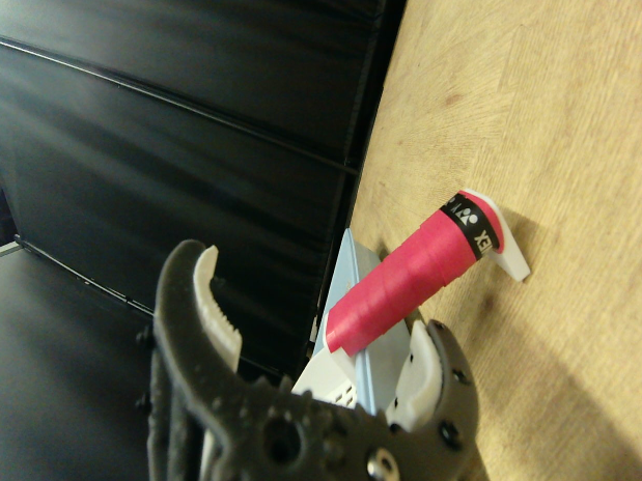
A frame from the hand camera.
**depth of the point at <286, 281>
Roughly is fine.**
around 98 centimeters

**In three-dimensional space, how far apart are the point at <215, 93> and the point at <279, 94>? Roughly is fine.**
around 18 centimeters

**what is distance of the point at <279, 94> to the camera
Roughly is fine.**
around 78 centimeters

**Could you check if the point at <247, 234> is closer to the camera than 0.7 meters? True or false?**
false

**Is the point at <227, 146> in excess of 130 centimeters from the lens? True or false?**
false

